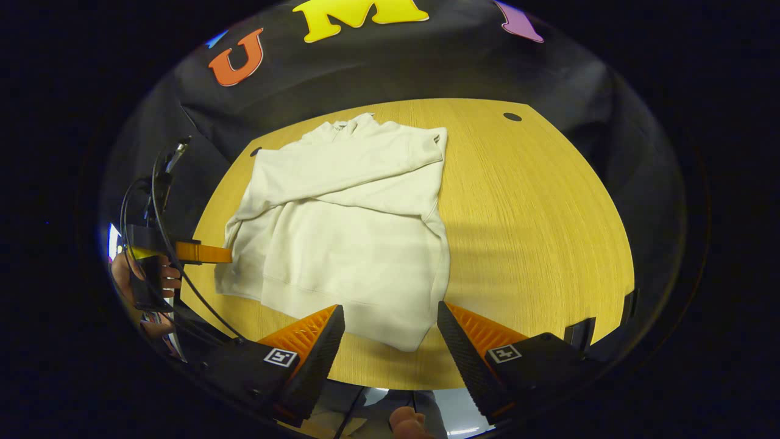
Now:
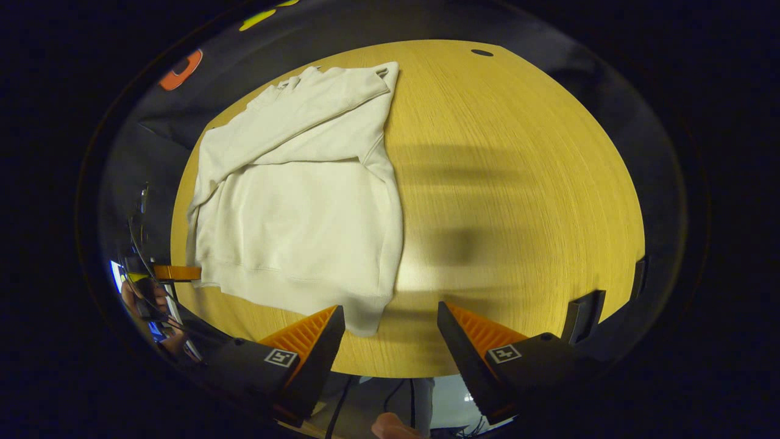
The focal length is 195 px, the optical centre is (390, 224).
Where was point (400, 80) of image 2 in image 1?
[447, 145]
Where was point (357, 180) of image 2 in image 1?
[417, 233]
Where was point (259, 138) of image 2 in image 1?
[321, 176]
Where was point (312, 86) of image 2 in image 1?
[372, 137]
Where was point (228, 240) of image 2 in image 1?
[280, 261]
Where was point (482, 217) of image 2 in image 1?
[505, 267]
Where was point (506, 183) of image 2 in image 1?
[523, 242]
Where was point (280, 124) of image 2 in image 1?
[343, 168]
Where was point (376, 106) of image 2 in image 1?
[434, 173]
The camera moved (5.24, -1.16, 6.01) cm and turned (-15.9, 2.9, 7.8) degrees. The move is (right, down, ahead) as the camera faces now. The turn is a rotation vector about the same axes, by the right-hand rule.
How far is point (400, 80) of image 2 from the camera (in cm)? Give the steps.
Match in image 1: (447, 145)
Lens distortion: too large to triangulate
Estimated depth ≈ 23.1 cm
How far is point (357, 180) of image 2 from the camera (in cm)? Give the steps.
Match in image 1: (417, 233)
Lens distortion: too large to triangulate
Estimated depth ≈ 19.3 cm
